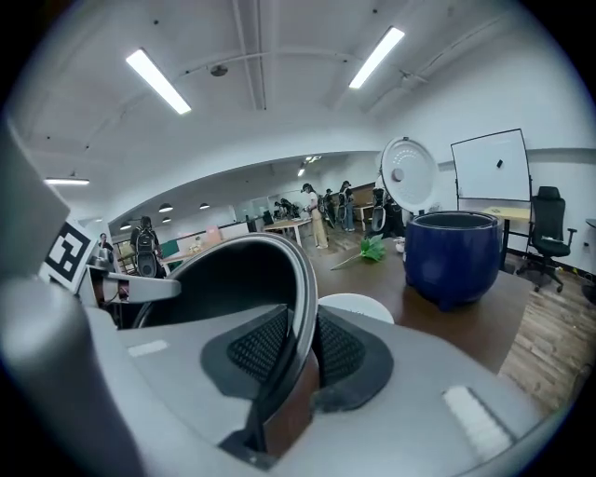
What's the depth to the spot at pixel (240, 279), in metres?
Estimated at 0.175 m.
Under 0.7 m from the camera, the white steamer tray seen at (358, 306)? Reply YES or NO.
YES
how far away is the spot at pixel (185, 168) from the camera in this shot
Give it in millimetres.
2345 mm.
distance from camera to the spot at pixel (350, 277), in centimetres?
Roughly 52.2 cm.
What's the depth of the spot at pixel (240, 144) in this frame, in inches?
I'd estimate 96.9 in.
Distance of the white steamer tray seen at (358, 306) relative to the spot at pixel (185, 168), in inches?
Roughly 145.3 in in a straight line.
